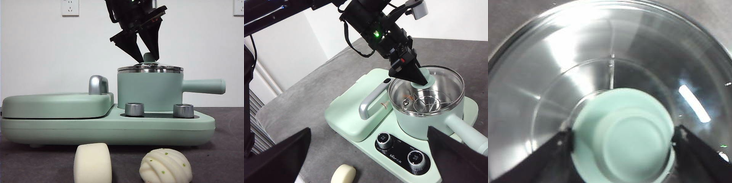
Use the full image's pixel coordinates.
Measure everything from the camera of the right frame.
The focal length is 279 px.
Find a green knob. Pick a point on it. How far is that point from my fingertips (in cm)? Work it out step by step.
Where the fingertips would meet: pixel (626, 135), depth ≈ 12.3 cm
Green knob: pixel (626, 142), depth ≈ 10.6 cm
Forward = object depth - fingertip depth = 10.6 - 12.3 = -1.7 cm
Right of the fingertips ≈ 0.0 cm
Down from the fingertips ≈ -0.1 cm
Straight-line distance = √(forward² + right² + down²) = √((-1.7)² + 0.0² + (-0.1)²) = 1.7 cm
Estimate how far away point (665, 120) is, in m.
0.116
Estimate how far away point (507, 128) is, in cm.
15.6
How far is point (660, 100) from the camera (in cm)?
17.1
